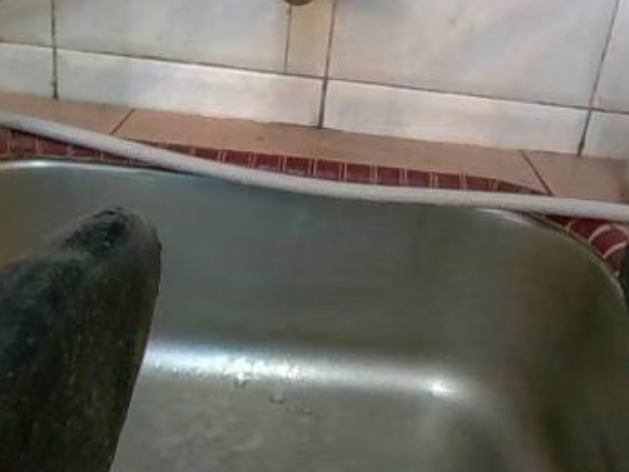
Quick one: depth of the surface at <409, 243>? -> 47.3 centimetres
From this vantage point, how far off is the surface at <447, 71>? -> 51.7 centimetres
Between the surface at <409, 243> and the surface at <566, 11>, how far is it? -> 19.9 centimetres
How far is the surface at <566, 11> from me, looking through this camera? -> 49.7 centimetres
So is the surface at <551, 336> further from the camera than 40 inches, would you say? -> no
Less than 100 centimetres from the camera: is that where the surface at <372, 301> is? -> yes
